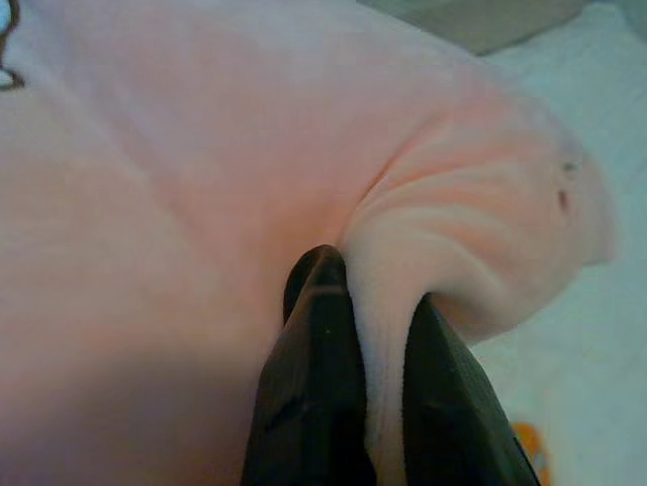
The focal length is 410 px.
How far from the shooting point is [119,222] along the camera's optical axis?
9.3 cm

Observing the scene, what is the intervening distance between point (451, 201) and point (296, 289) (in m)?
0.047

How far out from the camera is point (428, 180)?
0.107 metres

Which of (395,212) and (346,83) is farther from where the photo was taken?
(346,83)

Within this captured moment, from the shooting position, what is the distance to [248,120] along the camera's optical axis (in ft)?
0.377

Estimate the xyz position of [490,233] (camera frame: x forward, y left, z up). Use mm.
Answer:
(102, -41, 2)

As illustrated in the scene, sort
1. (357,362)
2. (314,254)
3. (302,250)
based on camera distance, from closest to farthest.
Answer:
1. (357,362)
2. (314,254)
3. (302,250)

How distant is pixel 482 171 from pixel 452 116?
0.82 inches

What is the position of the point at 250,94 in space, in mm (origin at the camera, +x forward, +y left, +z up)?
(115, 20, 40)

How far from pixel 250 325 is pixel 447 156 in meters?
0.069

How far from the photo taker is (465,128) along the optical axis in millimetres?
124

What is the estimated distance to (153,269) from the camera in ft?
0.297

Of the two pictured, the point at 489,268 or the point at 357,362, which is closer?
the point at 357,362

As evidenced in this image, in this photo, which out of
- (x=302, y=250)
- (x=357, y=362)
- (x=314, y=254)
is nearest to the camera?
(x=357, y=362)

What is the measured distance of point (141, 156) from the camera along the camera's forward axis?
10.4 cm

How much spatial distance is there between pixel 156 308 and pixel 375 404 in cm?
5.1

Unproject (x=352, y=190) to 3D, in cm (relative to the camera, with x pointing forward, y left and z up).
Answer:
(10.9, -0.7, 1.3)

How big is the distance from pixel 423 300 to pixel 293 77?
0.251 ft

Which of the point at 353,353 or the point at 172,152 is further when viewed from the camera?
the point at 172,152

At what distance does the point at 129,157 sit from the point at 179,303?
0.041 metres

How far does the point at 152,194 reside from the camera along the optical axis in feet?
0.322

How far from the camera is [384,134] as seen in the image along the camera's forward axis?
118 mm

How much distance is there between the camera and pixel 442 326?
67mm
